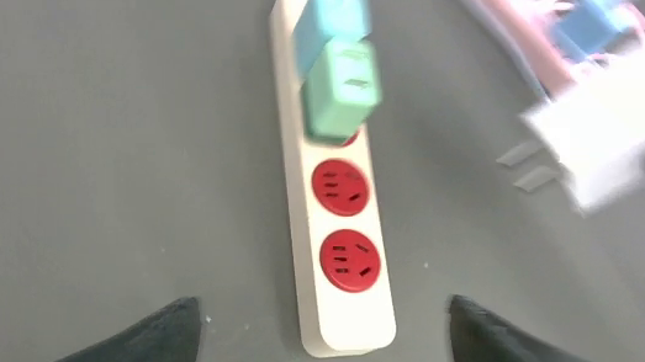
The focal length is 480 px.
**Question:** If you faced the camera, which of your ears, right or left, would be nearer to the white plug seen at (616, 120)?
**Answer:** left

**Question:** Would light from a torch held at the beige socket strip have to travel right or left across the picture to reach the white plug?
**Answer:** right

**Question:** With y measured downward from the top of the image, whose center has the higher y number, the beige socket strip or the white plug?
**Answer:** the beige socket strip

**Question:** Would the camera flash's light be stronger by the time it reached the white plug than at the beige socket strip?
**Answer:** yes

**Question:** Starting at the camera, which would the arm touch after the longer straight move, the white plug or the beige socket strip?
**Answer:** the beige socket strip

